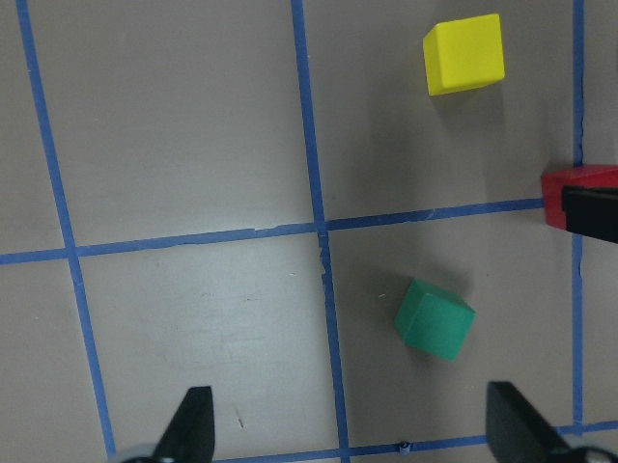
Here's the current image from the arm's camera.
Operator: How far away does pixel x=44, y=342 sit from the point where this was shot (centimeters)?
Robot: About 43.9 centimeters from the camera.
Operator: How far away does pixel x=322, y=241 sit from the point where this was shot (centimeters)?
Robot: About 42.2 centimeters from the camera.
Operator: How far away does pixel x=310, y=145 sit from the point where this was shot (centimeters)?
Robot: About 40.7 centimeters from the camera.
